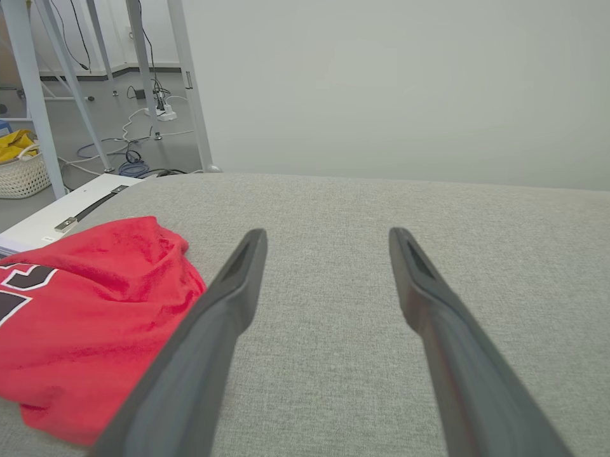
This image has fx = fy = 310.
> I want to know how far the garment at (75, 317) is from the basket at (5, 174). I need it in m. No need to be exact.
Around 1.22 m.
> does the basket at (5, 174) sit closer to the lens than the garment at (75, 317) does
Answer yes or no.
no
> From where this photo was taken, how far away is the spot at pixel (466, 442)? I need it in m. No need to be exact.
That's 0.05 m.
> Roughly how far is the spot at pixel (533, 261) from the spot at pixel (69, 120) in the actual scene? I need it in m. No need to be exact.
I get 2.31 m.
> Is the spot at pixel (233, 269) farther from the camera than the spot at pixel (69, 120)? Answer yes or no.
no
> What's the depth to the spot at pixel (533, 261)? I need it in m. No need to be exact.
Maybe 0.30 m.
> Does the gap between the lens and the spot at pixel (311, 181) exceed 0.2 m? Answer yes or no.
yes
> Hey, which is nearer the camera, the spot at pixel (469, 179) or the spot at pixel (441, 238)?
The spot at pixel (441, 238) is in front.
